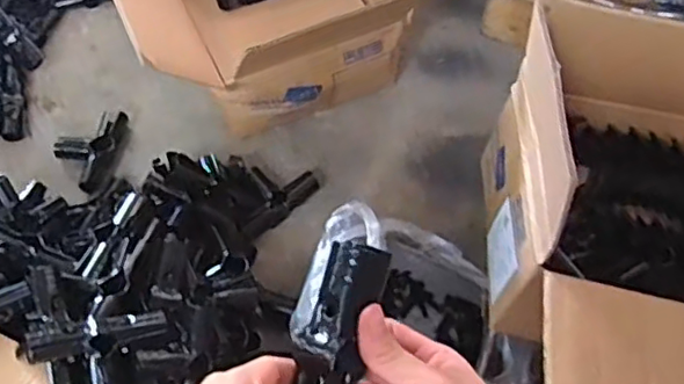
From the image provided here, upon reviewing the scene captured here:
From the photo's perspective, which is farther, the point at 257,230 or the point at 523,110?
the point at 257,230

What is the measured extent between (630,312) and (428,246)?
275mm

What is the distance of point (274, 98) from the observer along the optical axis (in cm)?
98.5

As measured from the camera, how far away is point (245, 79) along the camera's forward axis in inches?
36.68

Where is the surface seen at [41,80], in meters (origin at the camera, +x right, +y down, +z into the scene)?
(-0.481, -0.178, 1.077)

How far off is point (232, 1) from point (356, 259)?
76.4 cm

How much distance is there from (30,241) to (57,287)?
0.386ft

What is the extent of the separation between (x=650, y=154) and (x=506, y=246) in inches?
8.96

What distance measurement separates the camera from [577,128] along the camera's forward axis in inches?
35.39

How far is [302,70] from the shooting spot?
0.967 metres

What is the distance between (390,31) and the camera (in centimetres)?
100.9

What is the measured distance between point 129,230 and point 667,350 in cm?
57.6

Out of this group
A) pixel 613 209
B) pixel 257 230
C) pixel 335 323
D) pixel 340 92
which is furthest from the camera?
pixel 340 92

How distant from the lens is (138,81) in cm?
109.4

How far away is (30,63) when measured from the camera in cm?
106.9

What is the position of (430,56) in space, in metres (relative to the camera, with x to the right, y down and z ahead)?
(0.151, -0.232, 1.178)

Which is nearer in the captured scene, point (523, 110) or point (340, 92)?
point (523, 110)

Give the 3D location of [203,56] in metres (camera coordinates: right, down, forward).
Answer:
(-0.187, -0.183, 0.918)

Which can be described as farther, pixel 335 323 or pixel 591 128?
pixel 591 128

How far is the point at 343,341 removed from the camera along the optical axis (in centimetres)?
39.5

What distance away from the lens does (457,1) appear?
1.271 m

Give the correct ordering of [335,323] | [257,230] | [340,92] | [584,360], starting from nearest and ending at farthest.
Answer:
[335,323], [584,360], [257,230], [340,92]

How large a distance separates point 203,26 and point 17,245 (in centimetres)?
43.1
